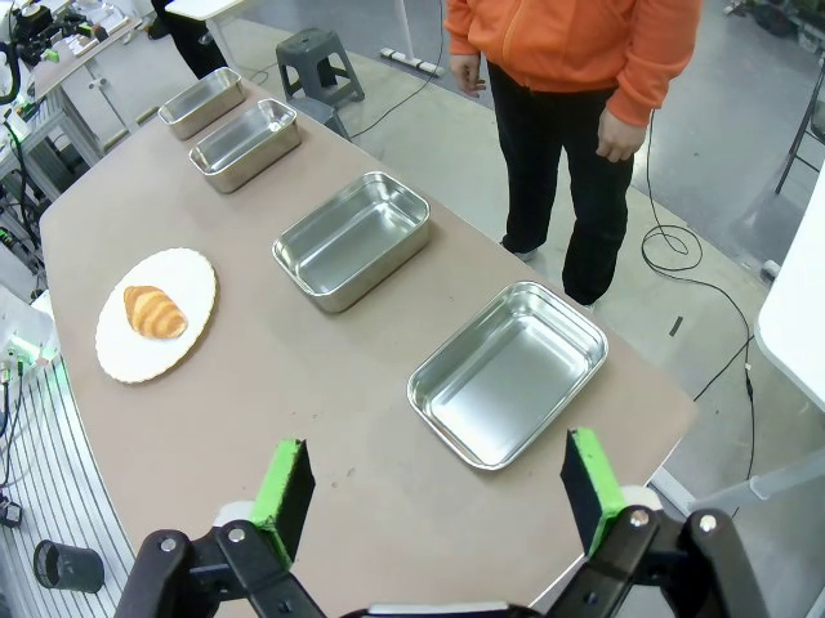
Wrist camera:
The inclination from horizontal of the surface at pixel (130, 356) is 7 degrees.
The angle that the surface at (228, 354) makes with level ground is 0 degrees.
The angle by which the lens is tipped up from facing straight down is 32 degrees.
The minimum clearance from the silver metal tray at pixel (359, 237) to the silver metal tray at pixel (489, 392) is 0.127 meters.
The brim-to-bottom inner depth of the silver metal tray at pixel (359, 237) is 0.049 meters.
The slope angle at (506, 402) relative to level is 1 degree.
